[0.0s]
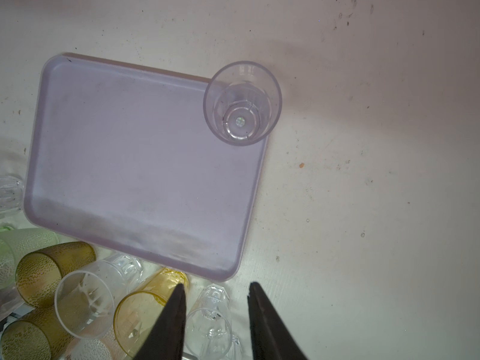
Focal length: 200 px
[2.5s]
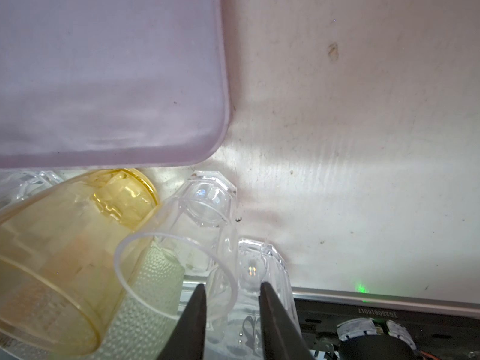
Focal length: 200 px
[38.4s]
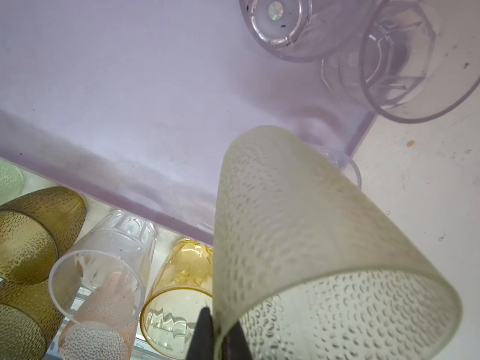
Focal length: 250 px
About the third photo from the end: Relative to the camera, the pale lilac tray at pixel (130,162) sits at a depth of 31 cm.
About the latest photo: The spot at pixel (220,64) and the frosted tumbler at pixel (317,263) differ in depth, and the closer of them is the frosted tumbler at pixel (317,263).
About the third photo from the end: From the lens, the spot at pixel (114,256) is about 29 cm away.
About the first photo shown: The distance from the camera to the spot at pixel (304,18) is 30 cm.
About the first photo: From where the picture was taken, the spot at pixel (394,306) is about 32 cm away.
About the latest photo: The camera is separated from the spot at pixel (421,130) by 28 cm.
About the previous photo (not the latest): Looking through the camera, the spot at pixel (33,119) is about 14 cm away.
